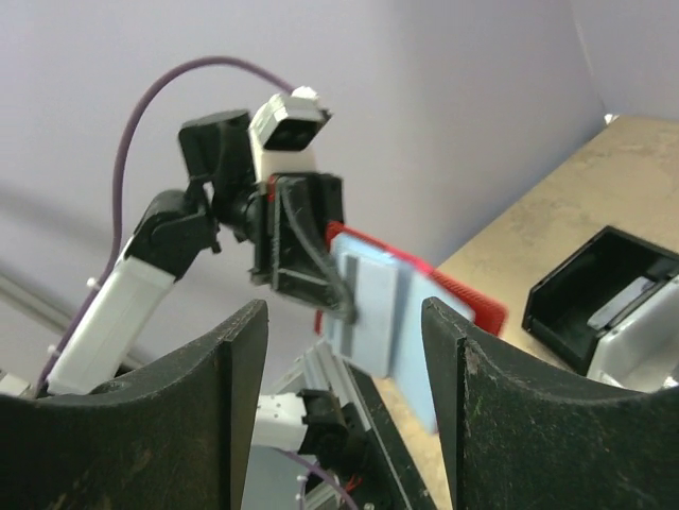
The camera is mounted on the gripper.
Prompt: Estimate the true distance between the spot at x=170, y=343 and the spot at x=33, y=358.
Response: 275 millimeters.

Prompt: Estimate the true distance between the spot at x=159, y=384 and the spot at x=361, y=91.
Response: 700 millimeters.

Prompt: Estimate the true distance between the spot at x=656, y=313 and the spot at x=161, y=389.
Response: 551 millimeters.

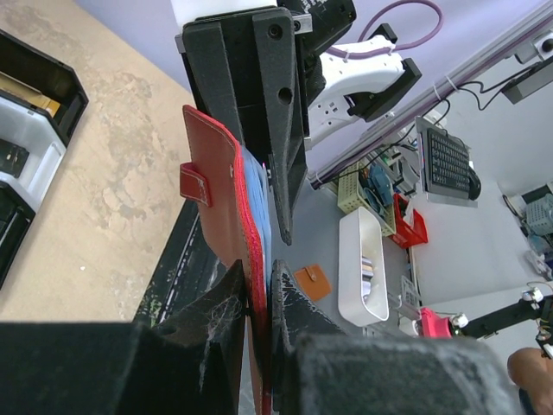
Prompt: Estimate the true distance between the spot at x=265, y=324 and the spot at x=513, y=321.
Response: 1022 millimeters.

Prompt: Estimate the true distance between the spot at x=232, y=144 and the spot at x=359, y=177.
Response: 1031 millimeters.

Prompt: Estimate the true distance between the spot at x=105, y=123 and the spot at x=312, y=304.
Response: 658 millimeters.

